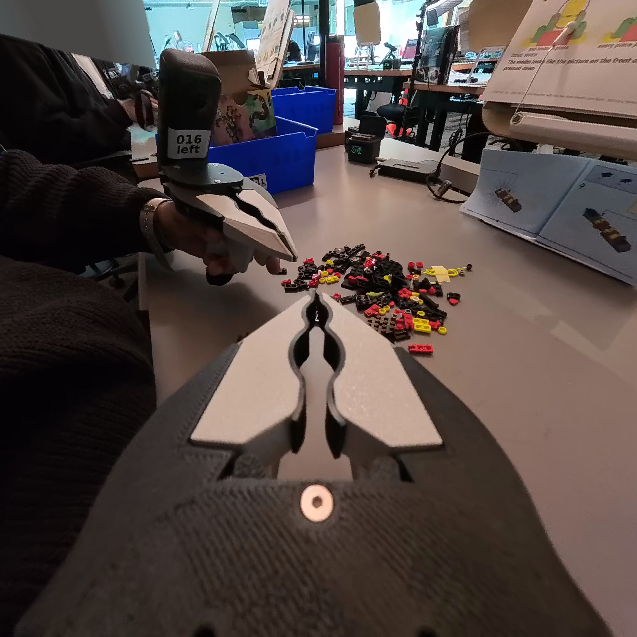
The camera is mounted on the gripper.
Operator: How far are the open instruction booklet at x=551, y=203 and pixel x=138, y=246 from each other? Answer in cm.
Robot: ~56.2 cm
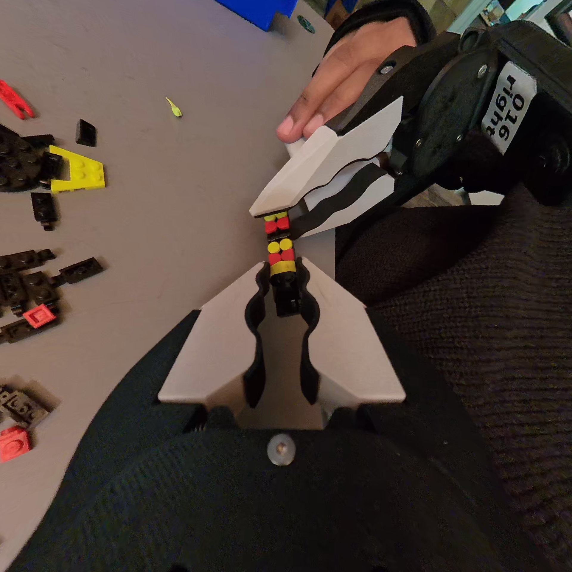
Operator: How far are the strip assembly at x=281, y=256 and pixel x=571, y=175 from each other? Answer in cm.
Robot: ~14.7 cm
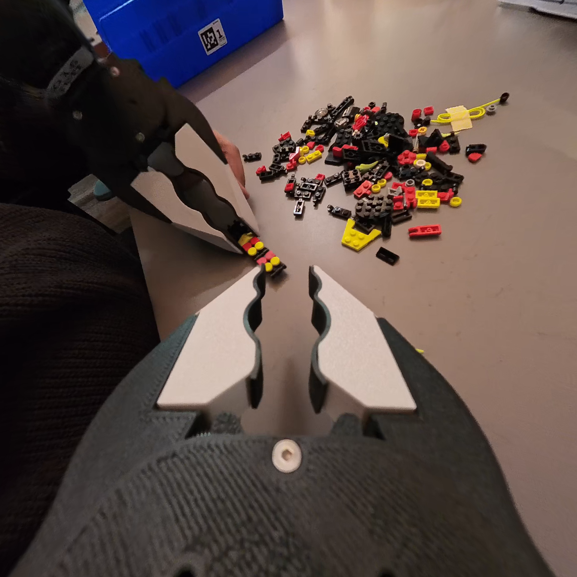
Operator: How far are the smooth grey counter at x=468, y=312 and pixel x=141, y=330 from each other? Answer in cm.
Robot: ~25.0 cm
